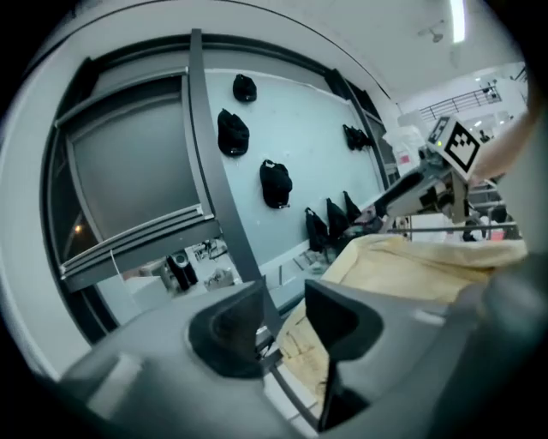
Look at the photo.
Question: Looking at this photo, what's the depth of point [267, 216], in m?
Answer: 0.624

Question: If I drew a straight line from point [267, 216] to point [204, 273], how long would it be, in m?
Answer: 0.406

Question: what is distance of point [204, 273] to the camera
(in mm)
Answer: 527

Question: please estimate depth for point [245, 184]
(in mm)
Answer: 581

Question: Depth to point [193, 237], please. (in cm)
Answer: 40.5

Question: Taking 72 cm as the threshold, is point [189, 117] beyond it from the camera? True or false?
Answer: False

